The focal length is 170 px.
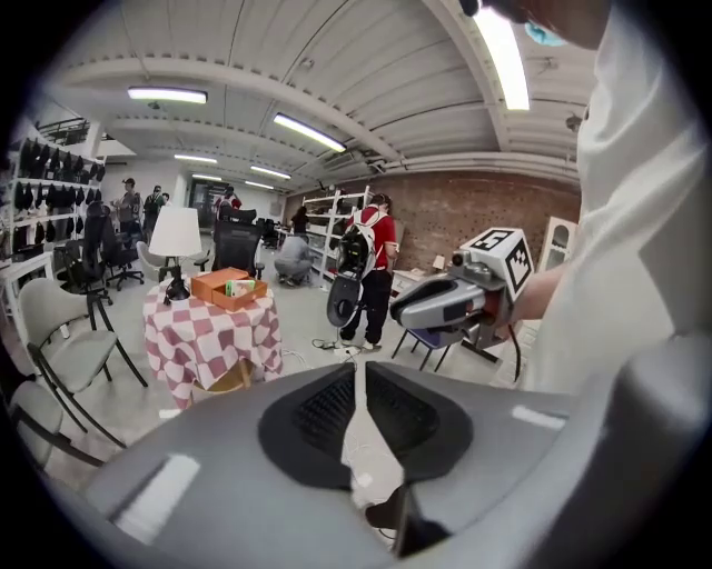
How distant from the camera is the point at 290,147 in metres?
3.035

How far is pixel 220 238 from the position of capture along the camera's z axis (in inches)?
57.23

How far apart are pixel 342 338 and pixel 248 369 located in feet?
3.601

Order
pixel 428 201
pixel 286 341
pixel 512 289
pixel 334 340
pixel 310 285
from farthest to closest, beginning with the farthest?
pixel 310 285
pixel 428 201
pixel 334 340
pixel 286 341
pixel 512 289

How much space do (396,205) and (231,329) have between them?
3.212 meters

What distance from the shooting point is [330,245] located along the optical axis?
354.1 centimetres

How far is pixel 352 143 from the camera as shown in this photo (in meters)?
2.680

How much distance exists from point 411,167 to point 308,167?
3195 mm

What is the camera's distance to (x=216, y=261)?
1462mm

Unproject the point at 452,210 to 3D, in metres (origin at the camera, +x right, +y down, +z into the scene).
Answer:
(1.403, -1.087, 2.233)

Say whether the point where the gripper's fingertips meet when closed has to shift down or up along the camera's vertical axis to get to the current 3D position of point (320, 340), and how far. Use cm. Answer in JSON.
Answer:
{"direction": "down", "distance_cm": 54.7}

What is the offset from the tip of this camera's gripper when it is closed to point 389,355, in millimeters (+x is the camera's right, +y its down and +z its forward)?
(314, 709, 1551)

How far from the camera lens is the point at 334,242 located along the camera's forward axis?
11.596ft

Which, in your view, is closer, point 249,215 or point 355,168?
point 249,215

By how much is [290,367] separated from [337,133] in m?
3.562

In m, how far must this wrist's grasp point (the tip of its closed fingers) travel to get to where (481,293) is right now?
0.132

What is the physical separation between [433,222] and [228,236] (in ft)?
9.162

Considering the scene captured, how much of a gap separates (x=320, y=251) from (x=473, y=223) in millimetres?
3071

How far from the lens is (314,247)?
406.4cm

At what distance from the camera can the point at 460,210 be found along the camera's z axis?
7.035 ft

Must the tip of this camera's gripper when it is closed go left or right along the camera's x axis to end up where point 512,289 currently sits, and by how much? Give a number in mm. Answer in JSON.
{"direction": "right", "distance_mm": 154}

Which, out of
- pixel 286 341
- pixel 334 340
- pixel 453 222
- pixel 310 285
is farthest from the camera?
pixel 310 285

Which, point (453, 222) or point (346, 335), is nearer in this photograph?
point (346, 335)

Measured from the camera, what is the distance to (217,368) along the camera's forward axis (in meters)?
0.451

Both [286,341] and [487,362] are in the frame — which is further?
[487,362]

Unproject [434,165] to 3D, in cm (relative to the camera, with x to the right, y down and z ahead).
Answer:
(111.6, -174.9, 207.2)

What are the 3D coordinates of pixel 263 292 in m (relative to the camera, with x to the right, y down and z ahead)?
(-0.459, 0.050, 0.739)
